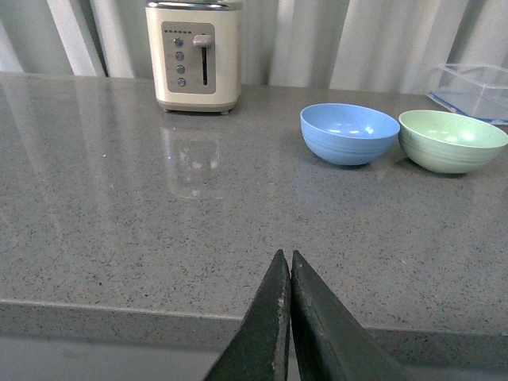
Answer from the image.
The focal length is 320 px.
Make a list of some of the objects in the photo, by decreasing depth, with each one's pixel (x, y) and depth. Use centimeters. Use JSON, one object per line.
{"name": "clear plastic container", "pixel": [476, 91], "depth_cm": 60.5}
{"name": "cream toaster", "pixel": [195, 47], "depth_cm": 50.2}
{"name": "blue bowl", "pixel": [336, 133], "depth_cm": 47.6}
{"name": "light green bowl", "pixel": [437, 141], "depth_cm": 37.6}

